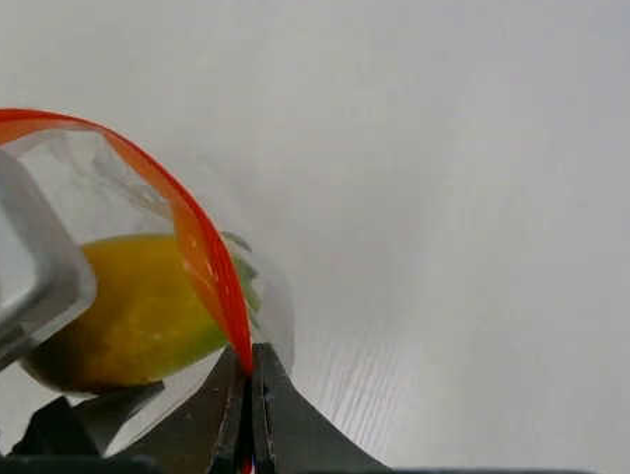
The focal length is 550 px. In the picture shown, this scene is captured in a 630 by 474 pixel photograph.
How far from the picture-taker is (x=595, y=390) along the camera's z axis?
39.7 centimetres

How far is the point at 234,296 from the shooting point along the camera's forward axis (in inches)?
5.11

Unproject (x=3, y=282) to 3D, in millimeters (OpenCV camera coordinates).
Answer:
(-55, 8, 91)

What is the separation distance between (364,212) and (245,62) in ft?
0.442

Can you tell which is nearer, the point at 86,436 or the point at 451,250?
the point at 86,436

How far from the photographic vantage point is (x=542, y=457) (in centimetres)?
38.4

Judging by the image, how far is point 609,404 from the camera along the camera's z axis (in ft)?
1.304

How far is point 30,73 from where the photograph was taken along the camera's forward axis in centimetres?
36.9

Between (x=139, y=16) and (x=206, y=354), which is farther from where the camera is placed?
(x=139, y=16)

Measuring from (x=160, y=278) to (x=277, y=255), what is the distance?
0.176 meters

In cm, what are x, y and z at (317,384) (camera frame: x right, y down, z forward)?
(0.1, 10.0, 36.8)

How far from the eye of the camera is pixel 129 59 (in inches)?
14.99

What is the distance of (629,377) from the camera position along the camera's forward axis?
1.321ft

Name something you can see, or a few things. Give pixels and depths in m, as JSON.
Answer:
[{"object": "fruit", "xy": [144, 309], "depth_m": 0.200}]

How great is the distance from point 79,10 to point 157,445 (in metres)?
0.385

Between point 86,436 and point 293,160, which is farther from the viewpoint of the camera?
point 293,160

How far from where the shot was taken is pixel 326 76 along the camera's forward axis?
1.314 feet

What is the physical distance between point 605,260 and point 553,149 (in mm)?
88
